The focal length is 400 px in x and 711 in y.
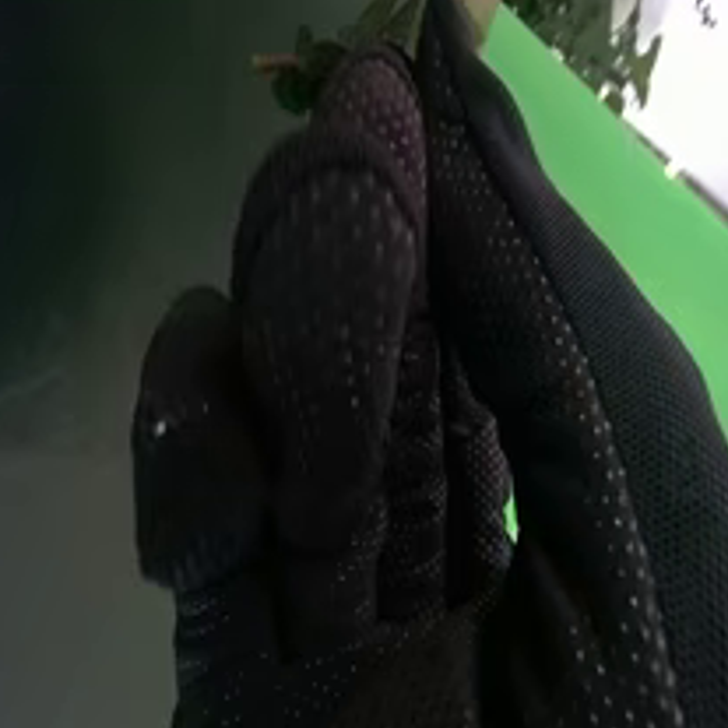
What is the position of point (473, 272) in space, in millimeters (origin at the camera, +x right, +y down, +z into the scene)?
(19, -9, 69)

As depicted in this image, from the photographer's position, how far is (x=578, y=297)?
63 mm

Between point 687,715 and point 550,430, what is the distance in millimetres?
26

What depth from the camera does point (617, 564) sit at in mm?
56

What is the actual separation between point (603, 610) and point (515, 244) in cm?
3.3

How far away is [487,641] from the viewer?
63mm

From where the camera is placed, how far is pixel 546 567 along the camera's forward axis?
0.202 feet

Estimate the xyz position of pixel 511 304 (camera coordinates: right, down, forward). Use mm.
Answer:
(24, -6, 65)

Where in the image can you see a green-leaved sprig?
(321, 58)

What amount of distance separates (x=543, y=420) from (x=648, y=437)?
0.014 m

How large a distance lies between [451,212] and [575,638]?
4.2 cm

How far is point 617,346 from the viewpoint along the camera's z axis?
0.062 m

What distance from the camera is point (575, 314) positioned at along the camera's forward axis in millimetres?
62

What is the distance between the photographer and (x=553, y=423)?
0.202 ft

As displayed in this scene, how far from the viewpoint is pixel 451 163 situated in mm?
71
